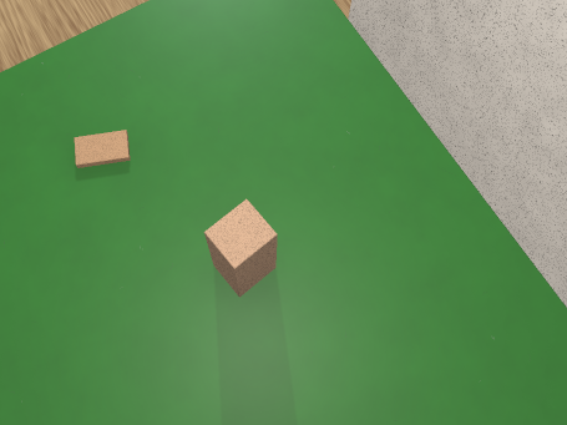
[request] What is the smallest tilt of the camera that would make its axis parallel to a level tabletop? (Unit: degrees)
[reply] 72
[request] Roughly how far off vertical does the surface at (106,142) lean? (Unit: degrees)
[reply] 90
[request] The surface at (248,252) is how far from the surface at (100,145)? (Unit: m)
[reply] 0.321
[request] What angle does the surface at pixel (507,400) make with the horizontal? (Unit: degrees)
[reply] 0
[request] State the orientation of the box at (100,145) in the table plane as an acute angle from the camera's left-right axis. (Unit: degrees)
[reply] 10
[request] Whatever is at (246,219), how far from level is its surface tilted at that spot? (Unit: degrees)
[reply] 0
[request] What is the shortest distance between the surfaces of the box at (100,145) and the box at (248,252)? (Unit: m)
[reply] 0.193
